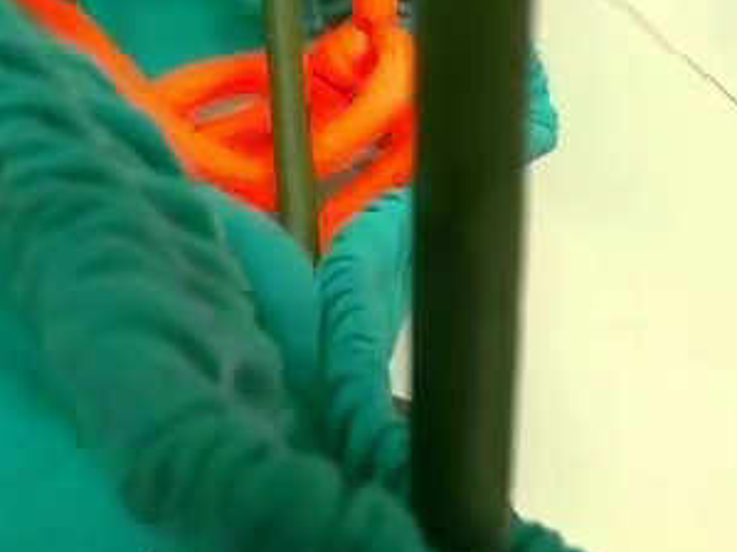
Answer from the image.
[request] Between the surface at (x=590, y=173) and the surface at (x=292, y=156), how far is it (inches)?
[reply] Roughly 5.7 inches.
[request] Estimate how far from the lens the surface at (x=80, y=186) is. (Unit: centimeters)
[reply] Maybe 6.6 centimeters.
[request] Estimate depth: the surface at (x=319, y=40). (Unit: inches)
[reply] Close to 5.7 inches.
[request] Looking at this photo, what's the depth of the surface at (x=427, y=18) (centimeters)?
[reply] 6.9 centimeters.
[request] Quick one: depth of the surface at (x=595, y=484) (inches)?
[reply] Its depth is about 8.8 inches.
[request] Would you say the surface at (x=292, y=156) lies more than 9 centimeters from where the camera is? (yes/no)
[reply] yes
